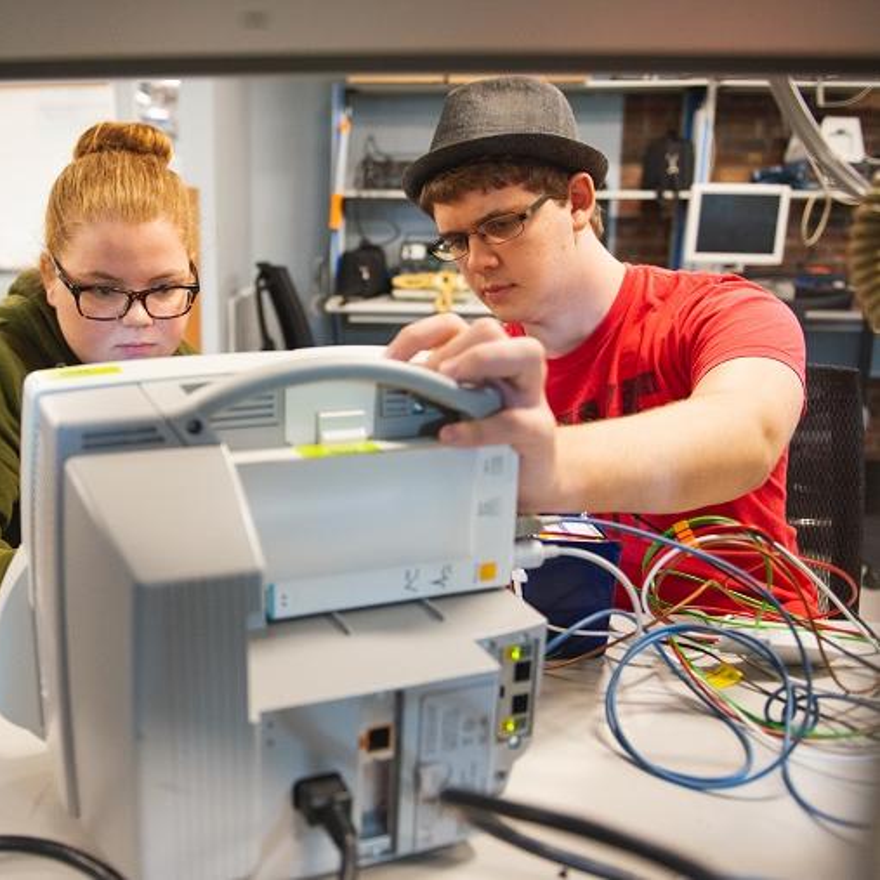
Prompt: I wonder if the background computer monitor seen at (736, 224) is further away from the camera than the woman's black-framed glasses seen at (125, 299).
(A) No (B) Yes
Response: (B) Yes

Prompt: Tell me which of the surface at (315, 639) and the gray fedora hat seen at (505, 131) sits nearer to the lens.
(A) the surface at (315, 639) (B) the gray fedora hat seen at (505, 131)
Response: (A) the surface at (315, 639)

Prompt: Which has the larger distance to the camera, the young man in red shirt seen at (597, 337) or the surface at (148, 422)?
(A) the surface at (148, 422) (B) the young man in red shirt seen at (597, 337)
Response: (B) the young man in red shirt seen at (597, 337)

